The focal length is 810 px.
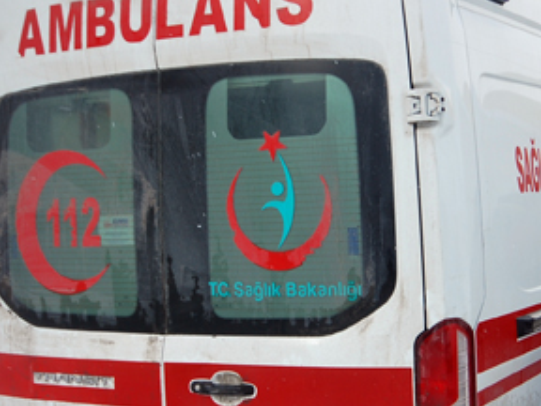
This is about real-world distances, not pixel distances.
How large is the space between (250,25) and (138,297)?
3.14 feet

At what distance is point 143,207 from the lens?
2775 millimetres

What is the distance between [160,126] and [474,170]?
39.9 inches

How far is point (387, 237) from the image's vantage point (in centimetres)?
236

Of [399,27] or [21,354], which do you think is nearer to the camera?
[399,27]

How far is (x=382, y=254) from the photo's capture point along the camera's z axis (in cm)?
237

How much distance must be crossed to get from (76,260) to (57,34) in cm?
76

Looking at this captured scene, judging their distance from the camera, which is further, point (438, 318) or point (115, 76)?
point (115, 76)

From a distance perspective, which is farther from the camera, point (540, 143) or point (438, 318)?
point (540, 143)

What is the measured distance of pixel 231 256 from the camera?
2.60 metres

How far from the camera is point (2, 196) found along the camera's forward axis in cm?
316

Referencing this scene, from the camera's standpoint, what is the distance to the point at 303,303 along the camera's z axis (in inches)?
97.1

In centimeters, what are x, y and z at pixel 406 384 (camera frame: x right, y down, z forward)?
(39, 52, 230)

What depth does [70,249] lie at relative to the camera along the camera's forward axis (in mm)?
2963

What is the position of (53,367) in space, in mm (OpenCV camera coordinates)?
(-743, 576, 2944)

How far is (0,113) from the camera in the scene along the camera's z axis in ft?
10.3

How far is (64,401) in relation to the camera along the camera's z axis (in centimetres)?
291

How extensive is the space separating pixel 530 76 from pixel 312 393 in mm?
1443

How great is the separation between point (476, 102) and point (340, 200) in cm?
53

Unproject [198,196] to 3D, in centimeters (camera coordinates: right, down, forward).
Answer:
(-22, -2, 266)

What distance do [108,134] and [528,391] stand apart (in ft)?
5.49
